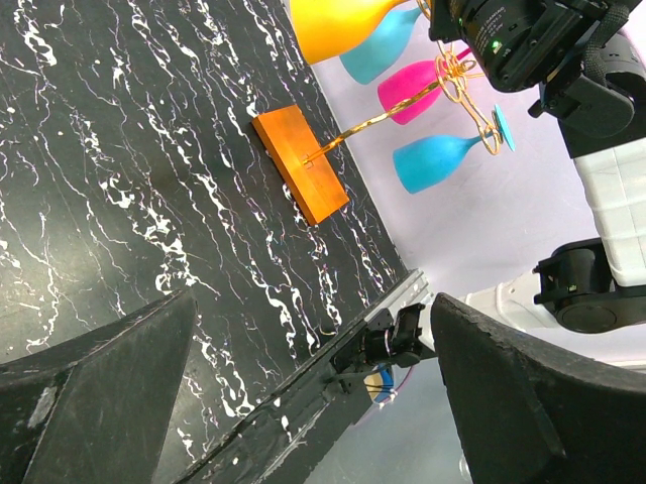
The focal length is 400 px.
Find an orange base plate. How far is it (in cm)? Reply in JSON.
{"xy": [286, 133], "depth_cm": 70.7}
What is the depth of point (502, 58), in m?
0.28
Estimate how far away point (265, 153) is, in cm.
68.6
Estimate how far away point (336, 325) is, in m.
0.69
